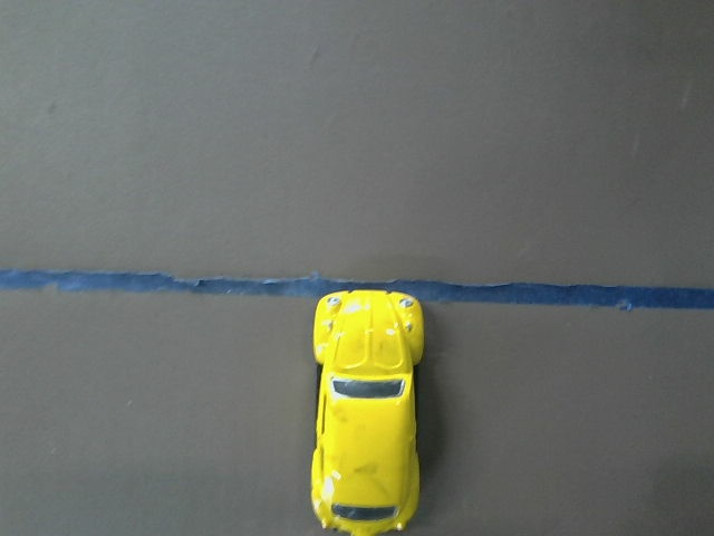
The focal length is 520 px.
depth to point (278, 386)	24.6 cm.
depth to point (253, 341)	24.7 cm.
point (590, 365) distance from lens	24.4 cm.
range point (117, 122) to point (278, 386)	14.7 cm.
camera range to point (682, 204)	24.4 cm.
